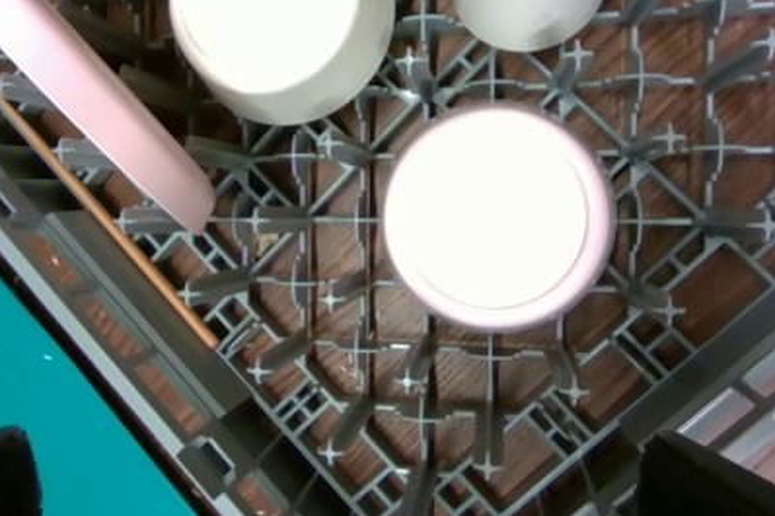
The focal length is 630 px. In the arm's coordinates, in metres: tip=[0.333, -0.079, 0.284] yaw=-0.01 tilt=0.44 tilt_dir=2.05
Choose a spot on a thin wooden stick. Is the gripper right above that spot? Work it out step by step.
Thin wooden stick: pixel (43, 150)
Where the gripper would land: (432, 291)
Offset right in the picture: about -0.264 m
Offset up in the picture: about 0.074 m
Picture right, in the arm's axes = (cos(yaw), sin(yaw)) = (cos(-0.01), sin(-0.01)) = (1.000, -0.010)
Picture up, in the arm's axes = (-sin(yaw), cos(yaw)) = (0.010, 1.000)
Move = offset right * picture right + offset up * picture up = -0.264 * (1.000, -0.010) + 0.074 * (0.010, 1.000) = (-0.263, 0.077) m
Target = tip + move = (0.333, -0.079) + (-0.263, 0.077) = (0.070, -0.002) m
Length of the move = sqrt((-0.263)^2 + 0.077^2) = 0.274 m
Lined up (within 0.02 m)? 0.274 >= 0.02, so no
